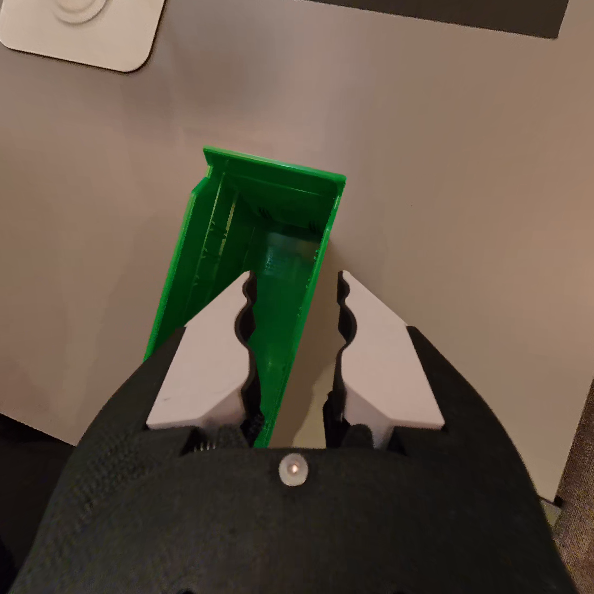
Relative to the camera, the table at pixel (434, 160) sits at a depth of 25.5 cm.
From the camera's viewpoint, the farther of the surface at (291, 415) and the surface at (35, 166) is the surface at (35, 166).
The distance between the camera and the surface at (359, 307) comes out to 10.2 cm.
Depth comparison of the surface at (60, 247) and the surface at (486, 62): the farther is the surface at (60, 247).
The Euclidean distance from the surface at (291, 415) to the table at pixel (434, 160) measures 30.5 cm.
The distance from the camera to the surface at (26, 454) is 31.8 cm.
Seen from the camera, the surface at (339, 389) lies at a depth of 7.6 cm.
